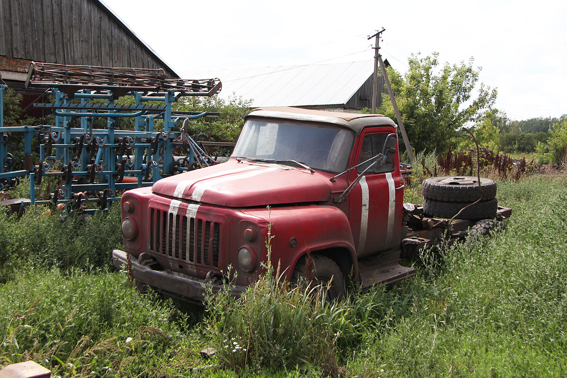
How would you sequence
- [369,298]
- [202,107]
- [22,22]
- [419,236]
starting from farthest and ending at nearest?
[202,107] > [22,22] > [419,236] > [369,298]

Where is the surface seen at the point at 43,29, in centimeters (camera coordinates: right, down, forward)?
(-779, -517, 1461)

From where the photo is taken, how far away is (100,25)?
16.1 m

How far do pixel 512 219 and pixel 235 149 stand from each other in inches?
191

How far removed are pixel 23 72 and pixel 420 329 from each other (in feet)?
48.1

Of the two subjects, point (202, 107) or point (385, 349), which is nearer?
point (385, 349)

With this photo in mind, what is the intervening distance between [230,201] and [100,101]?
12415 mm

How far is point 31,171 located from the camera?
7.39 metres

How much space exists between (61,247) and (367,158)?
3.81 meters

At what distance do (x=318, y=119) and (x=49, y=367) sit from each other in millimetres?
3227

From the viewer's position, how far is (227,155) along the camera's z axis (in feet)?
55.3

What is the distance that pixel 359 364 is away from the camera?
11.0 ft

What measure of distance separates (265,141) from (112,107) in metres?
5.17

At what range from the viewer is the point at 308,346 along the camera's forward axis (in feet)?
10.8

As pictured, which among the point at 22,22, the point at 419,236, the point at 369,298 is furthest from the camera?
the point at 22,22

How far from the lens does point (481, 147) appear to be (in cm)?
1532

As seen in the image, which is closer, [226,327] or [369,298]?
[226,327]

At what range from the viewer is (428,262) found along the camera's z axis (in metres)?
5.98

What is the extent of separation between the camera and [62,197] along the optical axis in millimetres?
7742

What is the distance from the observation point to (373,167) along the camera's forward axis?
4.93 m

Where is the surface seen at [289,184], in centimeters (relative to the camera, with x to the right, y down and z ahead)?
(6, -4, 416)

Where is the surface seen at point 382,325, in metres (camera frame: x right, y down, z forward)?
(0.88, 1.22, 4.02)

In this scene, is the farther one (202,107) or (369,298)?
(202,107)
